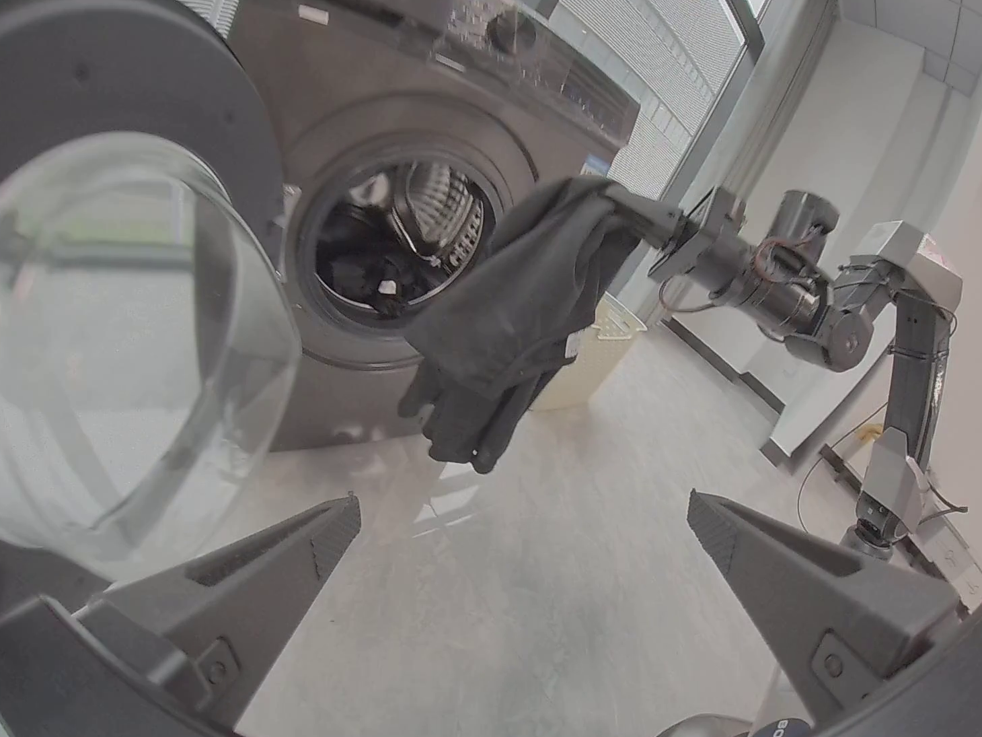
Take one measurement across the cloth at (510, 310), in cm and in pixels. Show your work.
Actual size: about 12.1 cm
Opposite edges: (464, 276), (573, 357)
Size in the image = sqrt((573 - 464)^2 + (357 - 276)^2) = 136 px
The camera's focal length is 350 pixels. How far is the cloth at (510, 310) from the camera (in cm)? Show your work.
Distance from the camera = focal length * actual size / size in the image = 350 * 12.1 / 136 = 31.1 cm
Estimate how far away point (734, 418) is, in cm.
177.8
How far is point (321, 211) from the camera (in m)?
0.384
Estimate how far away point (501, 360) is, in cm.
28.8
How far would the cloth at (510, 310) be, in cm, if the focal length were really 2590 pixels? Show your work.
Distance from the camera = focal length * actual size / size in the image = 2590 * 12.1 / 136 = 230.4 cm
